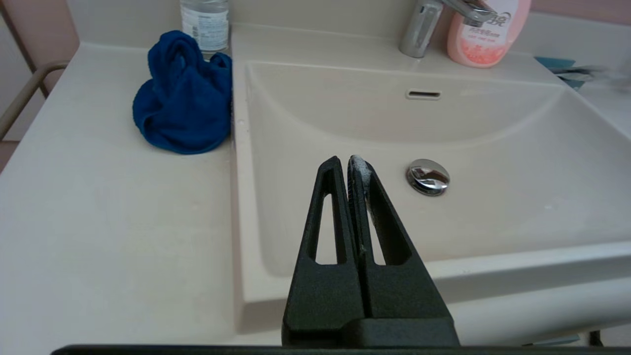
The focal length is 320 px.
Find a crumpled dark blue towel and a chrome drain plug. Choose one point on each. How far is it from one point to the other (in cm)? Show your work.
Crumpled dark blue towel: at (185, 100), depth ≈ 36.2 cm
Chrome drain plug: at (428, 177), depth ≈ 50.2 cm
Gap in the image plane ≈ 33.7 cm
Depth gap = 50.2 − 36.2 = 14.0 cm
Straight-line distance = √(gap in the image plane² + depth gap²) = √(33.7² + 14.0²) = 36.5 cm
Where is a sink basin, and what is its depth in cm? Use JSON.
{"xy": [493, 162], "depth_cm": 54.8}
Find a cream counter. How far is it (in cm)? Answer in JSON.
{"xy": [114, 207], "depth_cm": 31.3}
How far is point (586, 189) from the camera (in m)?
0.509
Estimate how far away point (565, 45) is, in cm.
64.7
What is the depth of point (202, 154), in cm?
38.2
